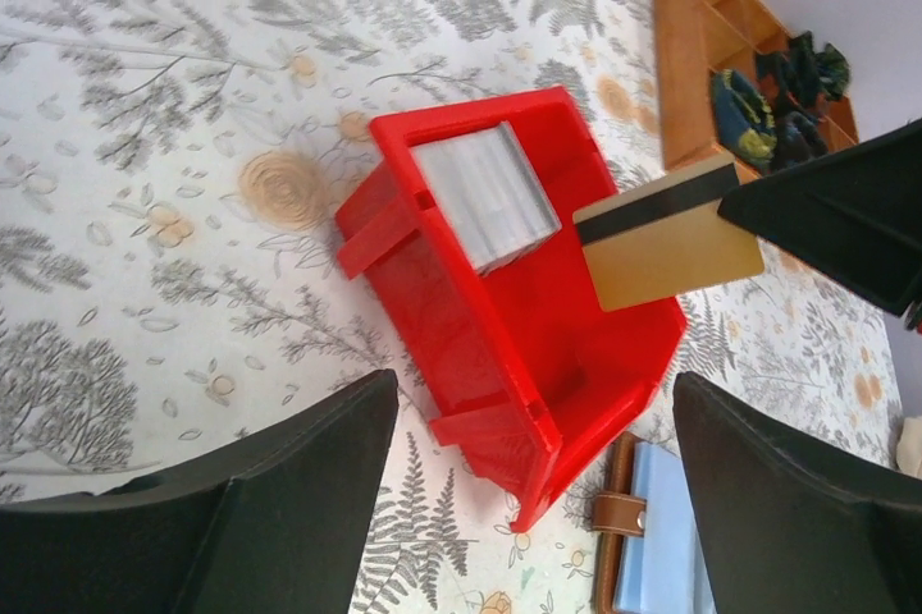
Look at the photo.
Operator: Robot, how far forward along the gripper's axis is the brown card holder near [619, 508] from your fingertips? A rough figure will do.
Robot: Around 3 cm.
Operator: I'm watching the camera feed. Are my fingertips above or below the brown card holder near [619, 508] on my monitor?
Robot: Above.
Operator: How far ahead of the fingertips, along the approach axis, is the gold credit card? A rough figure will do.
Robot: Around 10 cm.
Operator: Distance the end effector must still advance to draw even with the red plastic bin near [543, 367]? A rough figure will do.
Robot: Around 10 cm.
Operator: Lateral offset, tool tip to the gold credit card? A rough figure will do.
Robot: Right 6 cm.
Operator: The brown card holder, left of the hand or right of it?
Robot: Right.
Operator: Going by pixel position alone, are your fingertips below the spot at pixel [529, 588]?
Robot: No.
